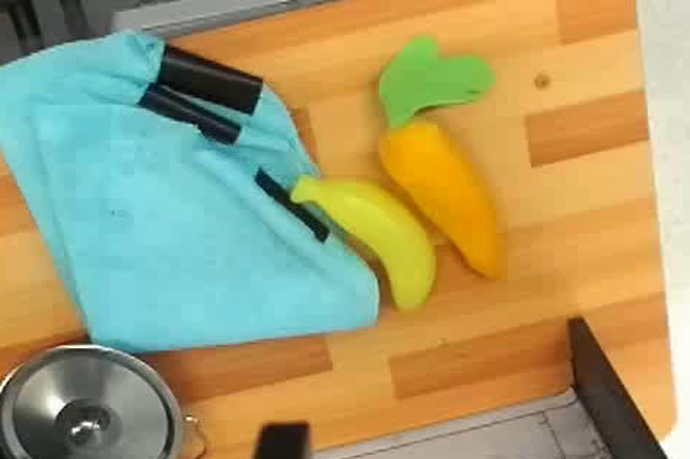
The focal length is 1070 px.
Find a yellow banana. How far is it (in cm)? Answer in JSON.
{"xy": [377, 236], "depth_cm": 52.8}
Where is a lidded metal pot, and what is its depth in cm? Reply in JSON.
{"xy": [82, 424], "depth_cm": 56.5}
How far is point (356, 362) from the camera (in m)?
0.591
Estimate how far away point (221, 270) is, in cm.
53.7
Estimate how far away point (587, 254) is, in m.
0.579
